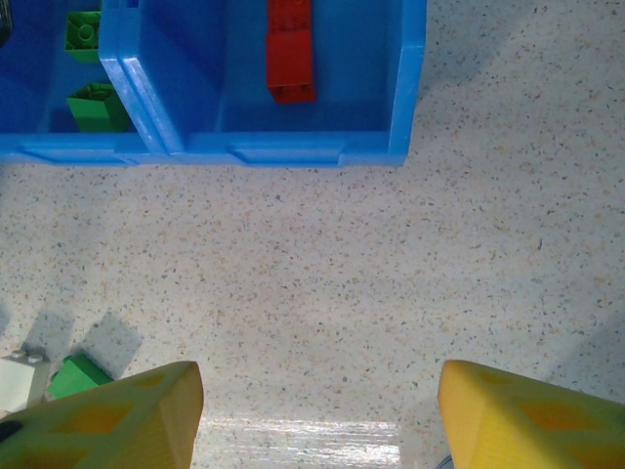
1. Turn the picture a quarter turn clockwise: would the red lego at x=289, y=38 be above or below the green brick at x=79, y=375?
Below.
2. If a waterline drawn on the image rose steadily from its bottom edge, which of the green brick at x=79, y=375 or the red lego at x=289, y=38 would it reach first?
The green brick.
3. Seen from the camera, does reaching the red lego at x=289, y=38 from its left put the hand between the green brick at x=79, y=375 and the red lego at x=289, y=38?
Yes.
